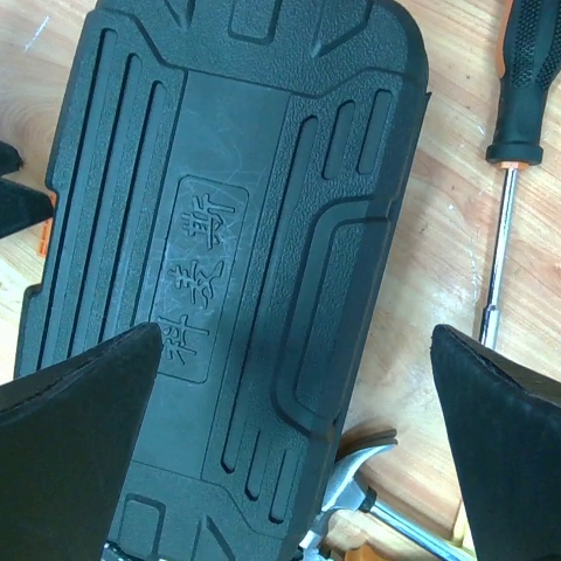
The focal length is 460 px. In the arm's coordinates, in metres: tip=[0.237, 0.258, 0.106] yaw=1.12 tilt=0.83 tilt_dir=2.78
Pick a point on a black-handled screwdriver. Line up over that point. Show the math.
Black-handled screwdriver: pixel (539, 26)
Spot straight below the gripper: (303, 325)
Offset right in the image ≈ 0.097 m
Offset up in the image ≈ 0.125 m
Image right, in the arm's axes = (cos(yaw), sin(yaw)) = (cos(1.12), sin(1.12)) = (0.436, 0.900)
Image up, in the arm's axes = (-sin(yaw), cos(yaw)) = (-0.900, 0.436)
Move = offset right * image right + offset up * image up = 0.097 * (0.436, 0.900) + 0.125 * (-0.900, 0.436) = (-0.070, 0.142) m
Goal = tip + move = (0.237, 0.258) + (-0.070, 0.142) = (0.167, 0.400) m
Distance to move = sqrt((-0.070)^2 + 0.142^2) = 0.158 m
Lined up before the move (within 0.02 m)? 0.158 >= 0.02, so no
